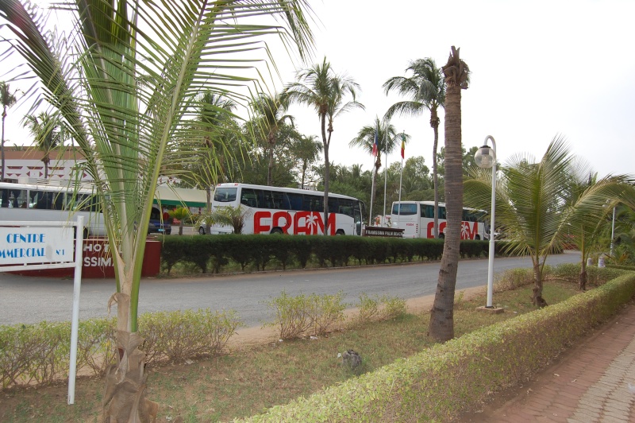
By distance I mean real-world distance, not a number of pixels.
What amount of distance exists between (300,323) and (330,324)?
64cm

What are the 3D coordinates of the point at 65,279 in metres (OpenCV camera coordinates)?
(-6.57, 1.77, 11.70)

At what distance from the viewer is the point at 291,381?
443cm

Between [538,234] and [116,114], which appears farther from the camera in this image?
[538,234]

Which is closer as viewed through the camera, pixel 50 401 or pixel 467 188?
pixel 50 401

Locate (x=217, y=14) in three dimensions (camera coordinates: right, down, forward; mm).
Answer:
(-569, -1122, 2564)

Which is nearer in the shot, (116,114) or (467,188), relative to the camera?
(116,114)

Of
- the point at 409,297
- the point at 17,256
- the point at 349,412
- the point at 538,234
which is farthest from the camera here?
the point at 409,297

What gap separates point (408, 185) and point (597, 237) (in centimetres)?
5421

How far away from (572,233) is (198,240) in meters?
10.00

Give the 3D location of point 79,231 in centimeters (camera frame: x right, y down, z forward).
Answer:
(-203, 17, 383)

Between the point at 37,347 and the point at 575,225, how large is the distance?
9.83 meters

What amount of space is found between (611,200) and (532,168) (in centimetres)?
282

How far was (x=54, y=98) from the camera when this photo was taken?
257cm

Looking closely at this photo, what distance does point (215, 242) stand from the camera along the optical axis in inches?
553

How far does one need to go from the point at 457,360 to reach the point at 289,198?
67.0 ft

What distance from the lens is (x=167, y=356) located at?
489cm

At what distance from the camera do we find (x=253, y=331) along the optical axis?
22.1ft

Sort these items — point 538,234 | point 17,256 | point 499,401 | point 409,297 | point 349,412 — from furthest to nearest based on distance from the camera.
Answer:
1. point 409,297
2. point 538,234
3. point 499,401
4. point 17,256
5. point 349,412

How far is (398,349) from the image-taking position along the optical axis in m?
5.63

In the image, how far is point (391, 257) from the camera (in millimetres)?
21578

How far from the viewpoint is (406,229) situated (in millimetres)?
32906

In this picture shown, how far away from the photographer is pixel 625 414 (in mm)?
4523
